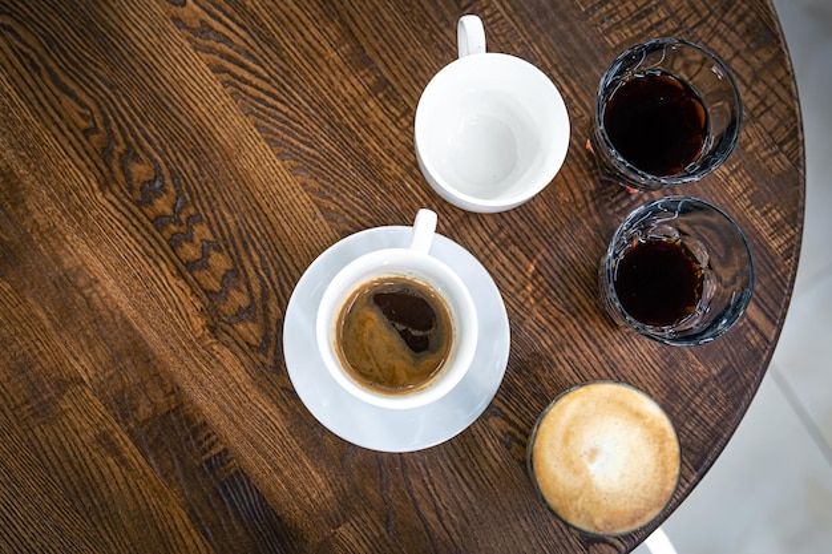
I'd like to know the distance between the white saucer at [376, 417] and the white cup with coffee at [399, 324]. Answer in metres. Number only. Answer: 0.06
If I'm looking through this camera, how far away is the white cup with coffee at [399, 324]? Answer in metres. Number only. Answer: 0.69
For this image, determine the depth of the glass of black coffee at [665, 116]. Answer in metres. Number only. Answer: 0.70
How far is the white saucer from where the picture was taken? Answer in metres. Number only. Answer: 0.69
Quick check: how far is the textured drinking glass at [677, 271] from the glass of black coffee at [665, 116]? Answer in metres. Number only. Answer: 0.09
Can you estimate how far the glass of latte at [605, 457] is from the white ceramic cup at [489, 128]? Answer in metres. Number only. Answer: 0.21
